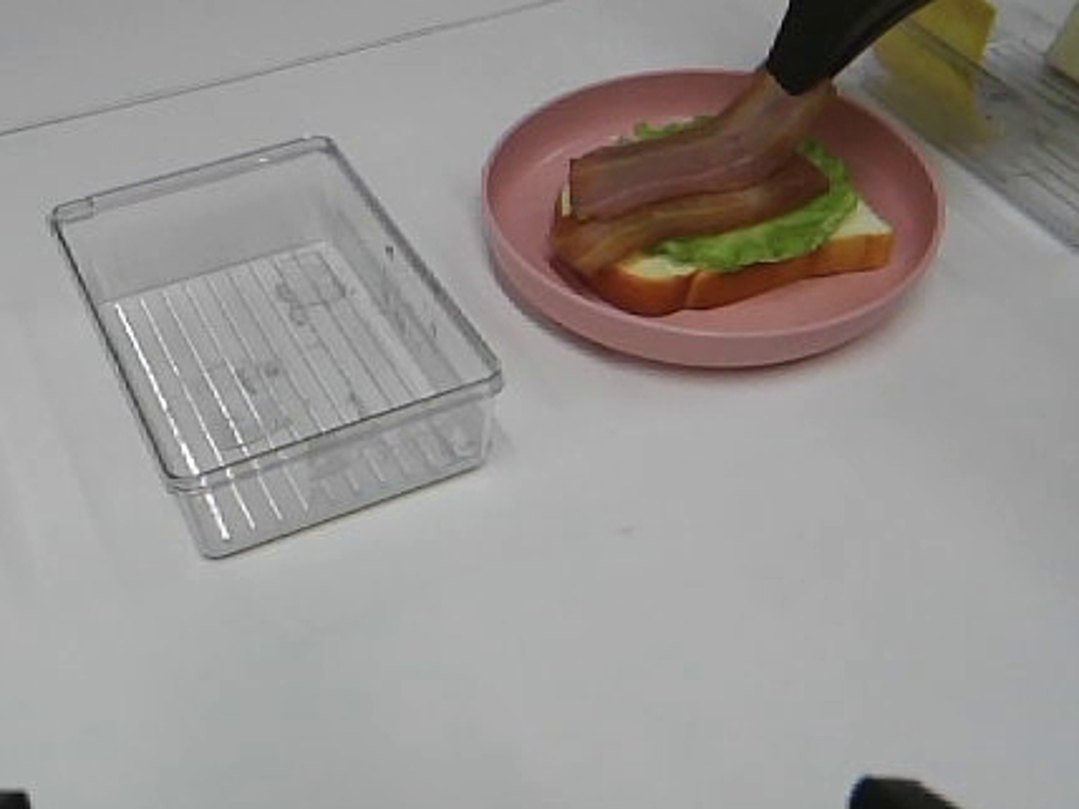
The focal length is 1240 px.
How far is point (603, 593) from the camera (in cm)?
46.0
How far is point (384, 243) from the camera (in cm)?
54.1
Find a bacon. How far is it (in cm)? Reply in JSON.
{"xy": [729, 152], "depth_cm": 55.1}
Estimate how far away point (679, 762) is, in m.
0.412
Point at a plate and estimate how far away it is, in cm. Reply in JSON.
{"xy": [813, 316], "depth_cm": 54.9}
